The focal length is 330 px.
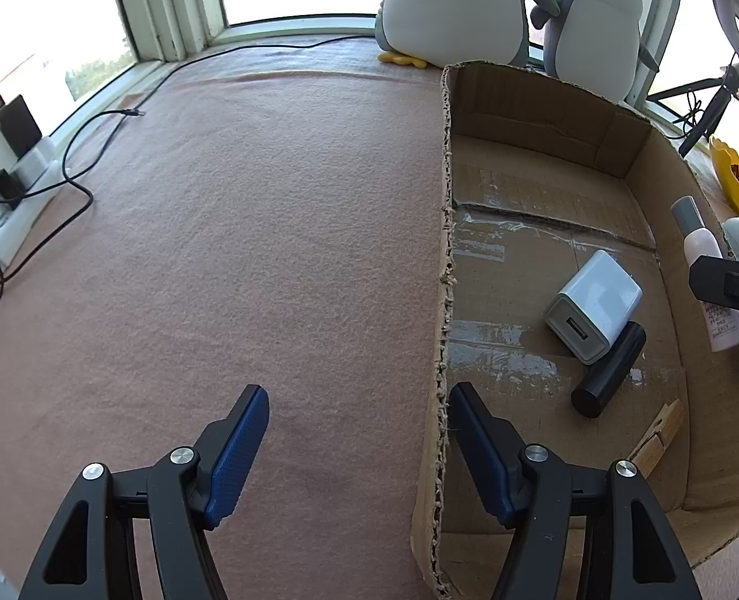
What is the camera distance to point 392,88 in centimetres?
25.6

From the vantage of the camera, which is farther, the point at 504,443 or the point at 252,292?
the point at 252,292

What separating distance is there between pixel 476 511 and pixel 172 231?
0.698 feet

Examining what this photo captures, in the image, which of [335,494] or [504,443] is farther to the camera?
[335,494]

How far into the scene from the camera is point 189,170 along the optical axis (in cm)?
19.9

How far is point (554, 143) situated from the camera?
0.196 meters

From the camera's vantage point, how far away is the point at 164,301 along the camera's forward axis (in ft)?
0.482

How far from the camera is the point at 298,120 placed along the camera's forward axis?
226mm

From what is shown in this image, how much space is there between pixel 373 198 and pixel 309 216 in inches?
1.48

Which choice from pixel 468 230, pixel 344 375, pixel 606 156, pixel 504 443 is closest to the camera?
pixel 504 443

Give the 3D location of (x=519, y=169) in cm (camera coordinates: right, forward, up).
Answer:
(10.1, 19.1, 8.8)

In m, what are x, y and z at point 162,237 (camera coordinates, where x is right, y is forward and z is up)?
(-0.125, 0.168, 0.039)

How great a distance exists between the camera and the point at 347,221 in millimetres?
171

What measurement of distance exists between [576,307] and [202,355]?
0.536 ft

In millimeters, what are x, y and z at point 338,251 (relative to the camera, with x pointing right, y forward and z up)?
(-16, 161, 24)

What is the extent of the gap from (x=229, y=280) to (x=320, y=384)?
71 millimetres

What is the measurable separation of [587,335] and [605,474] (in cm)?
6.6

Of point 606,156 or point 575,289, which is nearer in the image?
point 575,289

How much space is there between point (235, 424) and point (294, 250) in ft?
0.321

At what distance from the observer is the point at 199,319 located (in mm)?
142

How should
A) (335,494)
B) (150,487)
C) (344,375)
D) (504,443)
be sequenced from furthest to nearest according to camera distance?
(344,375)
(335,494)
(504,443)
(150,487)

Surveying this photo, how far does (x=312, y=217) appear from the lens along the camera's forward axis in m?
0.172

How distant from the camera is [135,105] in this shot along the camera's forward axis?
27.6cm
